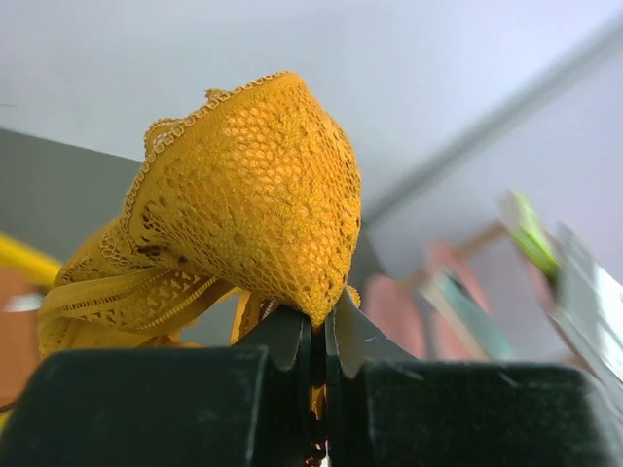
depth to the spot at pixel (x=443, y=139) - 91 centimeters.
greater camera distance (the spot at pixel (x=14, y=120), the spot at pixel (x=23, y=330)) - The spot at pixel (x=14, y=120).
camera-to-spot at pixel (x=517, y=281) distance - 85 centimeters.
